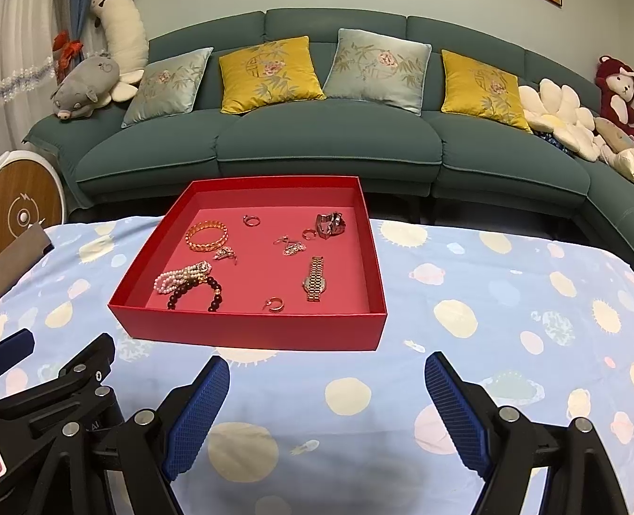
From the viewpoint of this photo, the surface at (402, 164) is eight hundred eleven millimetres away.
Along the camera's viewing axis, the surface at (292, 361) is two hundred twenty-six millimetres out.
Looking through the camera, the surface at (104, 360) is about one hundred thirteen millimetres away.
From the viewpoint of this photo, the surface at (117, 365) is two hundred fourteen millimetres away.
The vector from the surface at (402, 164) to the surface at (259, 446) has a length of eight hundred sixteen millimetres.
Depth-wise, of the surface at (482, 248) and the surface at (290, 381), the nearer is the surface at (290, 381).
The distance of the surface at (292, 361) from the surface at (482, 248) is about two hundred eighty millimetres.
